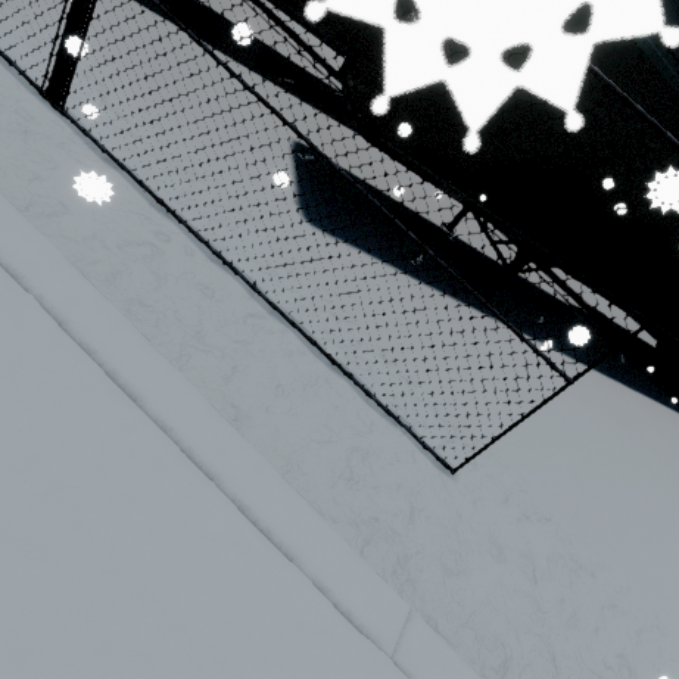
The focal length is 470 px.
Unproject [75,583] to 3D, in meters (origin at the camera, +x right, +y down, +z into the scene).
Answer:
(-1.11, 1.04, 2.16)

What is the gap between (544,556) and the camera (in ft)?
14.0

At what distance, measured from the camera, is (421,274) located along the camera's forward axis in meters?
7.43

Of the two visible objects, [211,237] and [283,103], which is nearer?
[211,237]

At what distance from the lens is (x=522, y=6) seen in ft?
0.79

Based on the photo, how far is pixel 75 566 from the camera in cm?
220

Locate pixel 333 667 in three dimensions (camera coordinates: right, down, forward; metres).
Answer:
(-0.02, 1.67, 2.48)

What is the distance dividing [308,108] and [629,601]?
9949 mm

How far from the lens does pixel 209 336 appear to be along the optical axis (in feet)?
12.4

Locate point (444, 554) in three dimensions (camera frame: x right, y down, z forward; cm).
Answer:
(81, 164, 361)

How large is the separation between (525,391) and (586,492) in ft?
5.15

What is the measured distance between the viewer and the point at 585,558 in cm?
463

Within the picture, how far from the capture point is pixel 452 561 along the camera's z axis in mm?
3619

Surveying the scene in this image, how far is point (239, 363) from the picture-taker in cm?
375

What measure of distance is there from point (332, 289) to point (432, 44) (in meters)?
5.25

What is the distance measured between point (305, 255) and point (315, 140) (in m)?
4.14

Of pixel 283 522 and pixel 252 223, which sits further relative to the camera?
pixel 252 223

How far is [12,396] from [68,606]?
1.05 meters

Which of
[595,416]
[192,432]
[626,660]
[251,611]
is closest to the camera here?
[251,611]

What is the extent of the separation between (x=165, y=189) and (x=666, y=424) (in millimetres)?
10788

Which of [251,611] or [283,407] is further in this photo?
[283,407]

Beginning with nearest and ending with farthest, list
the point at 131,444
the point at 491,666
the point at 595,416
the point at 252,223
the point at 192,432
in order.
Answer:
the point at 131,444 < the point at 192,432 < the point at 491,666 < the point at 252,223 < the point at 595,416

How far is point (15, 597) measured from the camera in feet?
6.64
